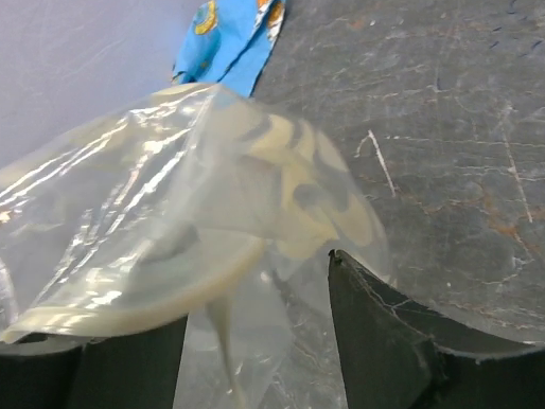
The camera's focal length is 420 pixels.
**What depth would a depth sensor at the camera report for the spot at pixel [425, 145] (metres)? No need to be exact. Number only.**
0.30

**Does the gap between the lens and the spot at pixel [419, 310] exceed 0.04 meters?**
yep

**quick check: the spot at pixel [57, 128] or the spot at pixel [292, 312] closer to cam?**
spot at pixel [292, 312]

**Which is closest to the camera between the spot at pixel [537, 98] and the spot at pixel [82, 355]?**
spot at pixel [82, 355]

